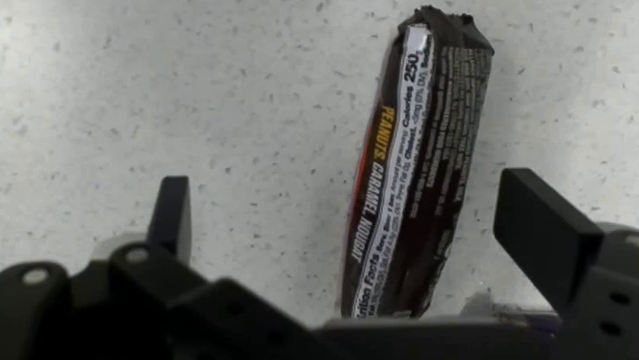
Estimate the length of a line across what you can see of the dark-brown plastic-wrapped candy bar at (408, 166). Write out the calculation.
Physical span: about 3.6 cm
Endpoints: (361, 156), (467, 179)
Span in pixels = sqrt((467 - 361)^2 + (179 - 156)^2) = 108 px
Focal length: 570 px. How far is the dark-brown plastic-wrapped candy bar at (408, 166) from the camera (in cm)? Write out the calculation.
Depth = focal length * physical span / span in pixels = 570 * 3.6 / 108 = 19.0 cm
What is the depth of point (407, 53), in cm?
18.1
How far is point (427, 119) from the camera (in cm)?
18.1
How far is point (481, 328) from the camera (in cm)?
9.3
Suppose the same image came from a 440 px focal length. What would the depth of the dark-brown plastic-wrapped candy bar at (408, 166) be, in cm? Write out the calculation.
Depth = focal length * physical span / span in pixels = 440 * 3.6 / 108 = 14.7 cm
